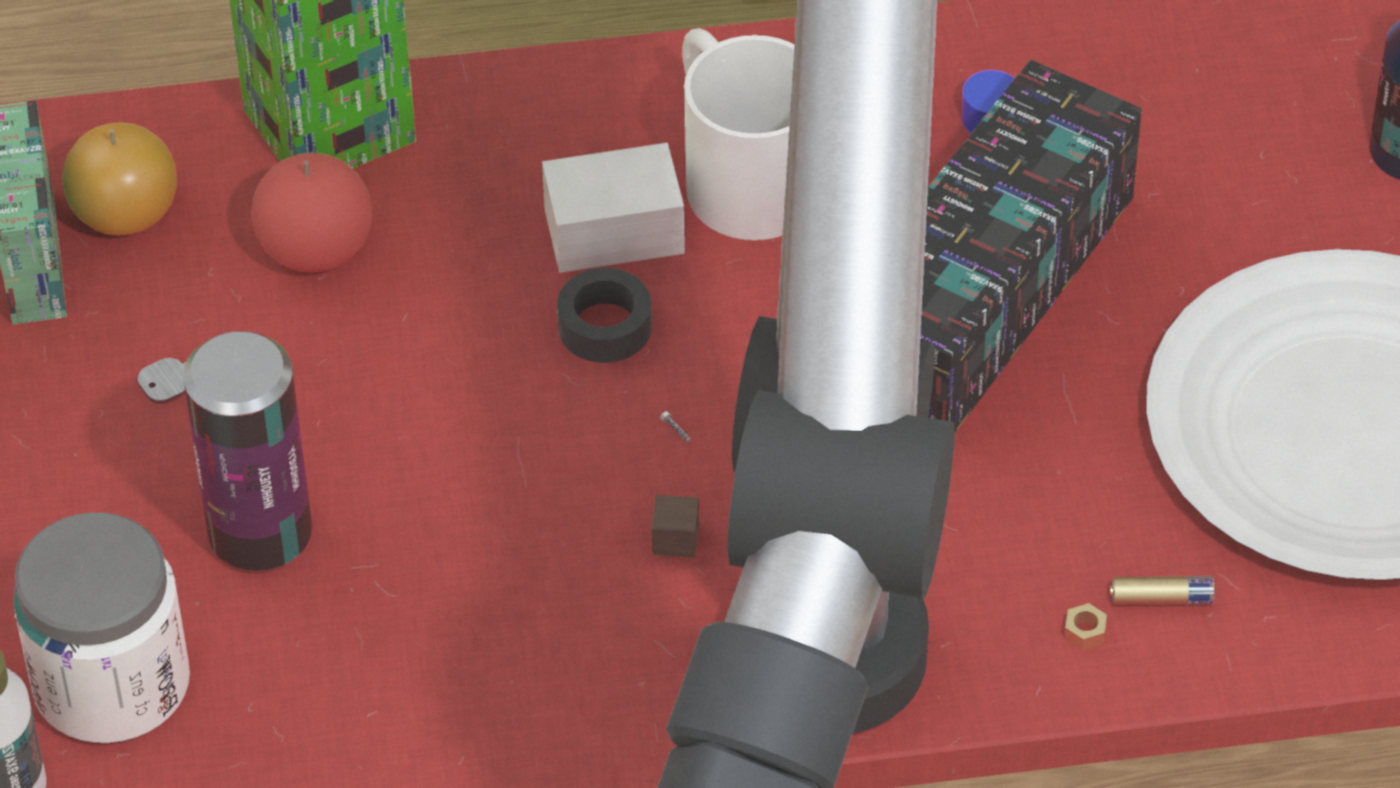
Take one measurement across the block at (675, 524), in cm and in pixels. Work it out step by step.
True size ≈ 3.0 cm
Edge pixels: (673, 555), (677, 496)
Size in the image = √((677 - 673)² + (555 - 496)²) = 59 px
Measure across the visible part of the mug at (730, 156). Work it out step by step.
True size ≈ 10.5 cm
Edge pixels: (726, 234), (738, 37)
Size in the image = √((738 - 726)² + (234 - 37)²) = 197 px
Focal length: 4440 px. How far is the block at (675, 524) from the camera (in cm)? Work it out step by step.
Distance from the camera = focal length × true size / size in the image = 4440 × 3.0 / 59 = 225.8 cm
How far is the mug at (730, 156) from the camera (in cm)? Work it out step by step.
Distance from the camera = focal length × true size / size in the image = 4440 × 10.5 / 197 = 236.6 cm
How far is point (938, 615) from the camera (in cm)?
222.0
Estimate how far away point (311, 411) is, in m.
2.307
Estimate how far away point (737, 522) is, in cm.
180.2
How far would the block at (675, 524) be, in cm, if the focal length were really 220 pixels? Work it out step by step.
Distance from the camera = focal length × true size / size in the image = 220 × 3.0 / 59 = 11.2 cm
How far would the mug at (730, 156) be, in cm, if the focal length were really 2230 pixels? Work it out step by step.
Distance from the camera = focal length × true size / size in the image = 2230 × 10.5 / 197 = 118.9 cm
